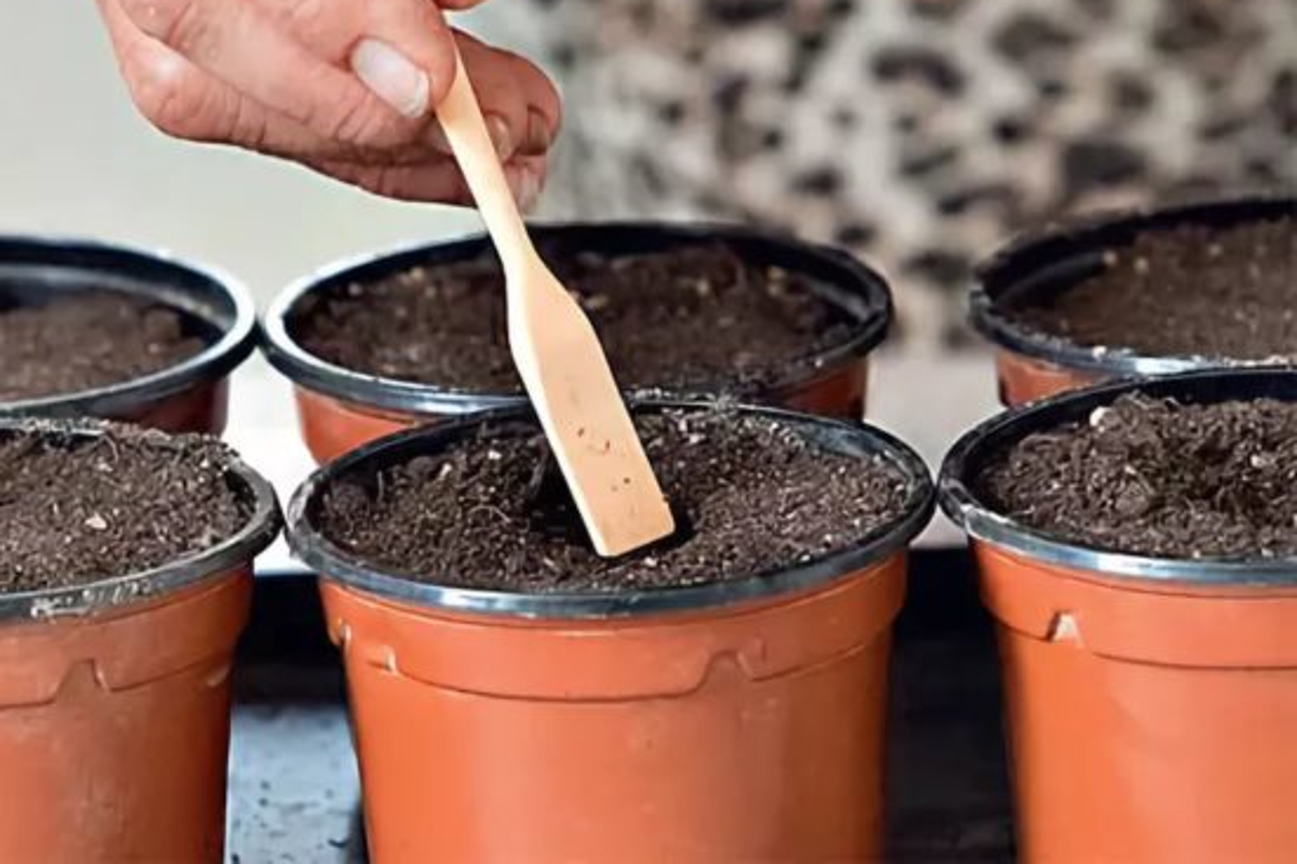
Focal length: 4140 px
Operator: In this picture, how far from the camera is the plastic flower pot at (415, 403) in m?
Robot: approx. 0.722 m
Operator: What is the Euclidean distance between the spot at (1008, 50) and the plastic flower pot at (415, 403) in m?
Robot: approx. 0.345 m
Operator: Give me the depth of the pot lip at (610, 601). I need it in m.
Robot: approx. 0.609 m
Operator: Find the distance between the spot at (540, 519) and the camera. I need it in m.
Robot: approx. 0.670 m
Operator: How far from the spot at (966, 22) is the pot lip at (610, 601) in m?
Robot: approx. 0.444 m
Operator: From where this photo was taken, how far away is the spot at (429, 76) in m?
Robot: approx. 0.647 m
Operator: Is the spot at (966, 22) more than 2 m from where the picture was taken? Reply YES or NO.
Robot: NO
